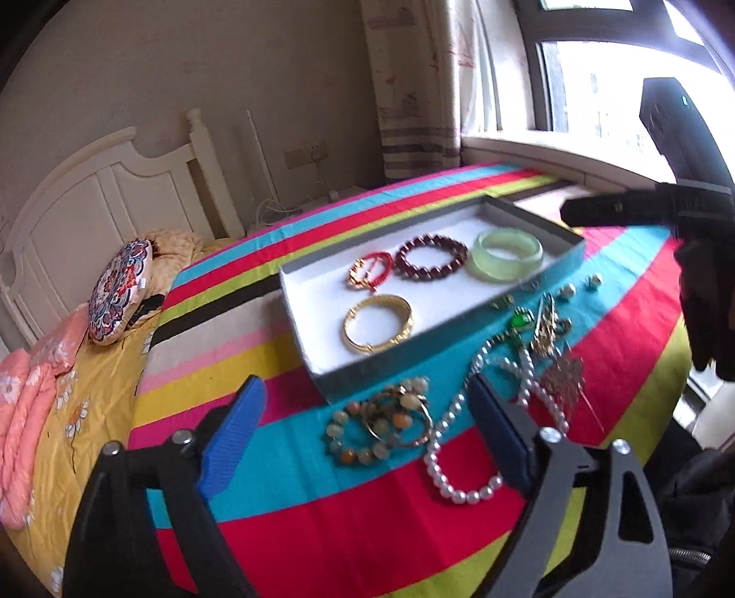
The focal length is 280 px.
Comparing the spot at pixel (559,180) and the spot at pixel (445,68), the smaller distance from the camera belongs to the spot at pixel (559,180).
The distance from the camera to the spot at pixel (192,405) is 207 mm.
The distance between the lens and the spot at pixel (313,343) is 236 mm.
The spot at pixel (313,343) lies at a distance from the spot at pixel (251,106) of about 1097 mm.
The camera sees the spot at pixel (412,229) at a depth of 339 mm.
Looking through the camera, the spot at pixel (588,325) is about 185 mm away.
